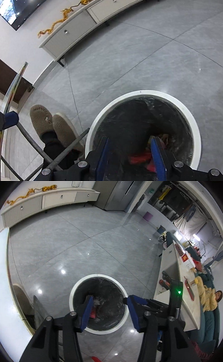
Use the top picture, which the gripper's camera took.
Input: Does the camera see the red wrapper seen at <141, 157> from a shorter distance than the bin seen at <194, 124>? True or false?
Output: False
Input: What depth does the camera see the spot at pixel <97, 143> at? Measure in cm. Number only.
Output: 28.2
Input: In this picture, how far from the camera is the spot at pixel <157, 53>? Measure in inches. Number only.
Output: 27.6
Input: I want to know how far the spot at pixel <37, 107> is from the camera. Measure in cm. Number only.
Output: 57.8
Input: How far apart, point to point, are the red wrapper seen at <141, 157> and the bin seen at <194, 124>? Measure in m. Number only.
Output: 0.249
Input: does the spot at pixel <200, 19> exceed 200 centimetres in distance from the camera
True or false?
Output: False
